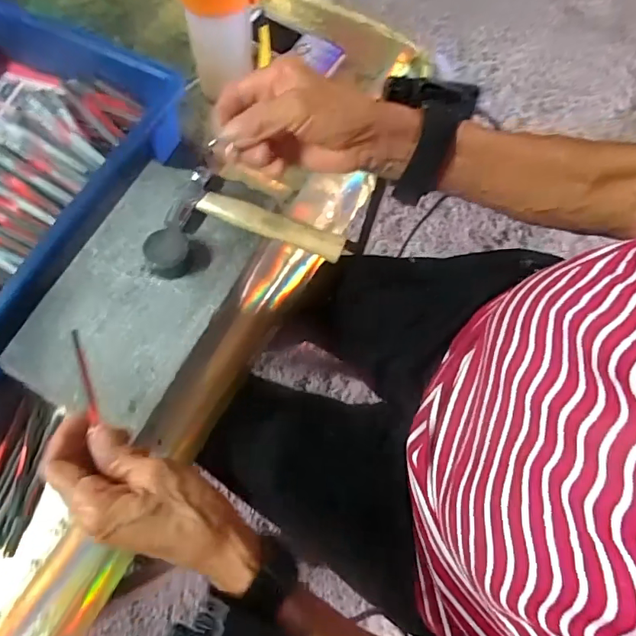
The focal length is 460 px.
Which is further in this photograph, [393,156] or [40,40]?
[40,40]

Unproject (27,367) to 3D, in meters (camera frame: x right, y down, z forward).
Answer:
(-0.233, 0.040, 0.341)

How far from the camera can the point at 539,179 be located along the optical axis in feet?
1.127

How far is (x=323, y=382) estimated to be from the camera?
0.978 m

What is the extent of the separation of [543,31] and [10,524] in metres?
1.683

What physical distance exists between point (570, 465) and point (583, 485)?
0.013m

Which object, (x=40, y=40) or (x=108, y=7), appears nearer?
(x=40, y=40)

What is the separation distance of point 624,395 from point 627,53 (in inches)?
62.01

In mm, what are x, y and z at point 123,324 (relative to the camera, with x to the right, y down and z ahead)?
(-160, 6, 360)

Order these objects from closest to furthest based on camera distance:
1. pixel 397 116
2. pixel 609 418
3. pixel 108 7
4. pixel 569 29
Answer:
1. pixel 609 418
2. pixel 397 116
3. pixel 108 7
4. pixel 569 29

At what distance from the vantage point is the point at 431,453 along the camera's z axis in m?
0.331

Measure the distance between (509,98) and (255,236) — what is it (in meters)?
1.174

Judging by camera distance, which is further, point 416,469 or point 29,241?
point 29,241

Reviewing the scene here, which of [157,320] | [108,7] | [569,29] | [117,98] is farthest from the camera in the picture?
[569,29]

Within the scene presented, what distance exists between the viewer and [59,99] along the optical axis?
434mm

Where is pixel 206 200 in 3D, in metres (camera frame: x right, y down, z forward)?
(-0.099, -0.100, 0.398)

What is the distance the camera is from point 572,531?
0.216 metres

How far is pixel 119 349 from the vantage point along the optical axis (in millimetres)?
349

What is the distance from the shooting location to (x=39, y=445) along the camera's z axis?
0.366 metres

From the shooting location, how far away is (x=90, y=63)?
0.468m

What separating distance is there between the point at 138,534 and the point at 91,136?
38.2cm

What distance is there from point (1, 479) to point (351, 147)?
1.226 feet

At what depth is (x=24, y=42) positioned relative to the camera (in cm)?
48.8
